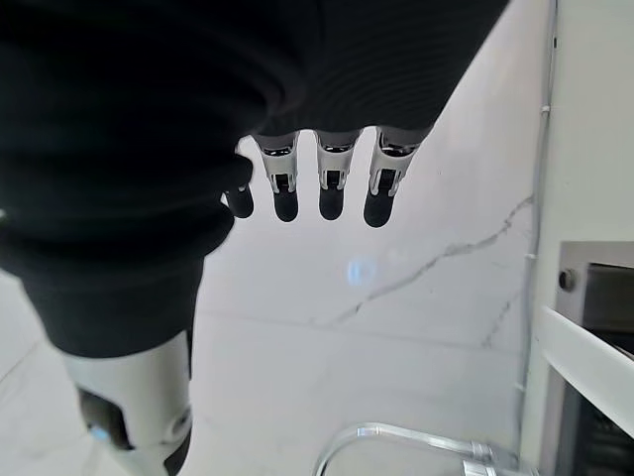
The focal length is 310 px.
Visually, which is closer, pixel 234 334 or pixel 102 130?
pixel 102 130

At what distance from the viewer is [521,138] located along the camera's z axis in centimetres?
47.2

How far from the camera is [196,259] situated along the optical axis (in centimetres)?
6.5

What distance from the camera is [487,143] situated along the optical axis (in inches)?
19.16

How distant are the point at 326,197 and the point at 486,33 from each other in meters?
0.126

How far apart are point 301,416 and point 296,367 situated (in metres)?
0.101

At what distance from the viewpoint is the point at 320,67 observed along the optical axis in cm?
6.8

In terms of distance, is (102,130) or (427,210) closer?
(102,130)

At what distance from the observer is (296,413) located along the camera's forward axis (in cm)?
63.3

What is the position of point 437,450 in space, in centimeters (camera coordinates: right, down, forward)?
(23.9, 34.7, 55.8)

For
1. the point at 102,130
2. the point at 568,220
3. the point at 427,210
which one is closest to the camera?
the point at 102,130

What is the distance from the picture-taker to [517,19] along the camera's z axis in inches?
18.02

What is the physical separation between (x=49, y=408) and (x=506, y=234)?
912 mm

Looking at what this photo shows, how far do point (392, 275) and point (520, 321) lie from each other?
20.6 centimetres

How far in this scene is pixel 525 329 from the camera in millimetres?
495

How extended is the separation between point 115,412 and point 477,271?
550 mm

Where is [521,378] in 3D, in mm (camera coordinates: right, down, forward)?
(349, 196, 500)

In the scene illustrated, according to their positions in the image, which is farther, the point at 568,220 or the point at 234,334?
the point at 234,334

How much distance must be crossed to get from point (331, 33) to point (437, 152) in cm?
51.4

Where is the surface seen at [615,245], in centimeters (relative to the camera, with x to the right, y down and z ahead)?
(30.2, -0.9, 29.9)

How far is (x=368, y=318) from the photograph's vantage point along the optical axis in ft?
1.886

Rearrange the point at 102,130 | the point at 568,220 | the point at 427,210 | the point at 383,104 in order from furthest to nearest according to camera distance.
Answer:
the point at 427,210 > the point at 568,220 > the point at 383,104 > the point at 102,130

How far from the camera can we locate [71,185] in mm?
47
